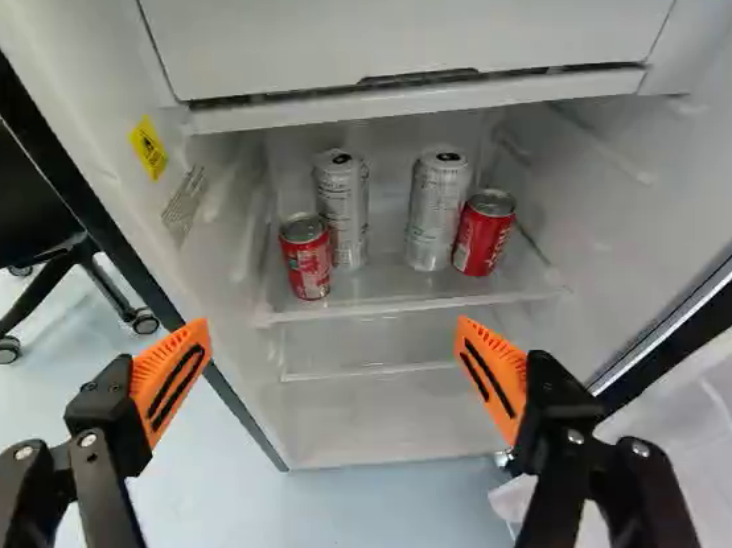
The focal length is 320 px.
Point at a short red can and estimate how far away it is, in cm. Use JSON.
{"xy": [305, 260], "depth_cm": 36.3}
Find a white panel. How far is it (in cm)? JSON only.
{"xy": [401, 7], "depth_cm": 18.7}
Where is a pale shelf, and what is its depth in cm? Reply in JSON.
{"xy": [387, 284], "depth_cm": 42.9}
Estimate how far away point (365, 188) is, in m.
0.367
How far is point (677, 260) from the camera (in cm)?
26.6
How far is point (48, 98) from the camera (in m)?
0.136
